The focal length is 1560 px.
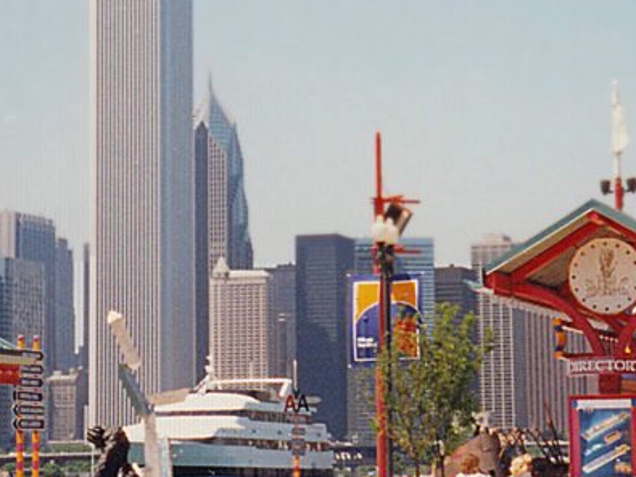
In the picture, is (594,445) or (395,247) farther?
(395,247)

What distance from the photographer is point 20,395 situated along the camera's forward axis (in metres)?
30.3

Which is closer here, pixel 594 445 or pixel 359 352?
pixel 594 445

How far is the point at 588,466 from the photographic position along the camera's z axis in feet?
67.0

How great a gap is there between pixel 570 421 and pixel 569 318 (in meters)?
2.44

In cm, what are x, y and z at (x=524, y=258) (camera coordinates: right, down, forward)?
(283, 28, 2139)

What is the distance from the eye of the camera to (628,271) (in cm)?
2080

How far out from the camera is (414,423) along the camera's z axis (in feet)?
143

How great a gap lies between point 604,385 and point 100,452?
7.55m

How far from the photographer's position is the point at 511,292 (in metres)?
21.7

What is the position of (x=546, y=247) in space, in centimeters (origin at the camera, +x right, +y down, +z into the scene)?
(312, 12, 2123)

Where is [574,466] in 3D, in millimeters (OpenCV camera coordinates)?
(3384, 3011, 20556)

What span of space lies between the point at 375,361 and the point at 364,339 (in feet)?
2.67

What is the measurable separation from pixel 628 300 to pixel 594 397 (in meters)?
1.37

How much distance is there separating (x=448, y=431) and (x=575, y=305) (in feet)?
75.3

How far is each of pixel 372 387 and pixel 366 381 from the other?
195 cm

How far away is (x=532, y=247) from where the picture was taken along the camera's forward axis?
69.3ft

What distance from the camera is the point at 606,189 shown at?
37301mm

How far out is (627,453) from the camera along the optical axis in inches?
800

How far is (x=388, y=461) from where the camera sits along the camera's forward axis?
41145mm
